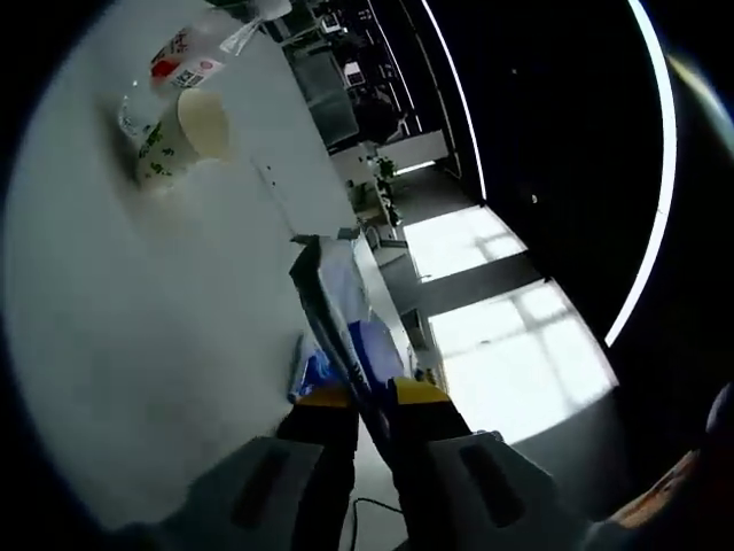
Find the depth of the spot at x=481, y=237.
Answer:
374 cm
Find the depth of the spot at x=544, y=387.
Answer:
175 cm
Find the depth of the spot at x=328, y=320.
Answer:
8 cm
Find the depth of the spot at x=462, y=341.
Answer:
255 cm
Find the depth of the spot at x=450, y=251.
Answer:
372 cm
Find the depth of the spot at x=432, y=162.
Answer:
563 cm
